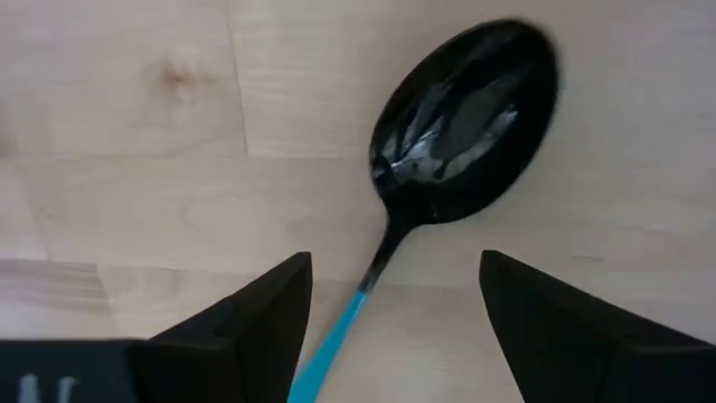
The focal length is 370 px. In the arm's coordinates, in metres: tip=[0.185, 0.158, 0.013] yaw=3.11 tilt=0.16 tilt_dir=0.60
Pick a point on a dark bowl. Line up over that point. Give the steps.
Dark bowl: at (464, 105)
Going straight down, the gripper lands at: (396, 233)
Offset right in the image: about 0.017 m
Offset up in the image: about 0.045 m
Image right, in the arm's axes = (cos(yaw), sin(yaw)) = (cos(3.11), sin(3.11)) = (-1.000, 0.032)
Image up, in the arm's axes = (-sin(yaw), cos(yaw)) = (-0.032, -1.000)
Move = offset right * image right + offset up * image up = 0.017 * (-1.000, 0.032) + 0.045 * (-0.032, -1.000) = (-0.018, -0.044) m
Target = tip + move = (0.185, 0.158) + (-0.018, -0.044) = (0.167, 0.114) m
Distance to move = sqrt((-0.018)^2 + (-0.044)^2) = 0.048 m
Lined up before the move (within 0.02 m)? 0.048 >= 0.02, so no
